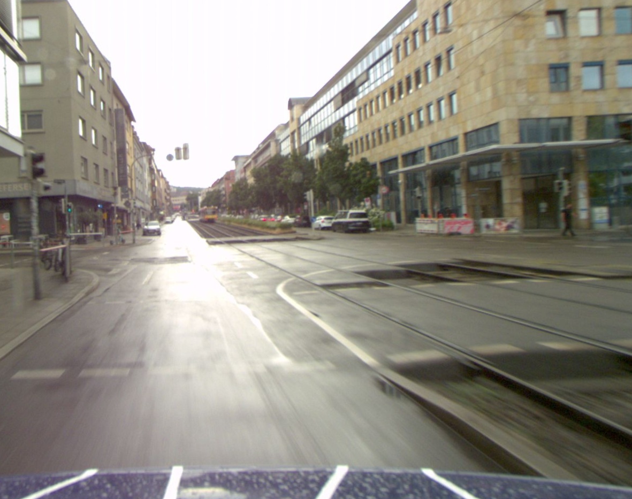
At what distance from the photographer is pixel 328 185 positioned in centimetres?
5887

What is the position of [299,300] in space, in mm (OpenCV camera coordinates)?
(-446, 996, 9956)

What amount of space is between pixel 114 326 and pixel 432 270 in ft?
33.1

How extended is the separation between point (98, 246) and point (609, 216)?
1241 inches

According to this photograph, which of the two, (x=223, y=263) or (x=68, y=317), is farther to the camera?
(x=223, y=263)

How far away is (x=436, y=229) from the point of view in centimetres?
3578

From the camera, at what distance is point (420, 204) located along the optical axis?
150 ft

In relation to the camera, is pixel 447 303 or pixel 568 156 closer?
pixel 447 303

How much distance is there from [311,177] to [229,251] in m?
46.6

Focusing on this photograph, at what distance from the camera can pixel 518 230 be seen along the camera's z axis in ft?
108

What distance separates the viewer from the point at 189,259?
64.4 feet

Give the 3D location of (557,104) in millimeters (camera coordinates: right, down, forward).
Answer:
(13825, -8960, 34723)

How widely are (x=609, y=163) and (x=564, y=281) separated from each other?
89.4 feet

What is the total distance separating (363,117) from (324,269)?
147 ft

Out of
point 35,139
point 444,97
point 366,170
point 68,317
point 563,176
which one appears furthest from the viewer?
point 366,170

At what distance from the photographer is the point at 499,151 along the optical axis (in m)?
33.2

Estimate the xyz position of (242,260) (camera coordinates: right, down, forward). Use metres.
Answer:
(-2.95, 0.43, 18.54)

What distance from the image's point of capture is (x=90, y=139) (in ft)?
110

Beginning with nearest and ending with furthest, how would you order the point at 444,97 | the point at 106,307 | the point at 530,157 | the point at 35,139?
the point at 106,307
the point at 35,139
the point at 530,157
the point at 444,97

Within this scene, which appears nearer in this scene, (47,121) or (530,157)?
(47,121)

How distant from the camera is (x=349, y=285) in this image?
38.0 ft

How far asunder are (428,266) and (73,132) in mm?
24802

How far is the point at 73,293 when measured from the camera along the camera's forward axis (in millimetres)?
10174
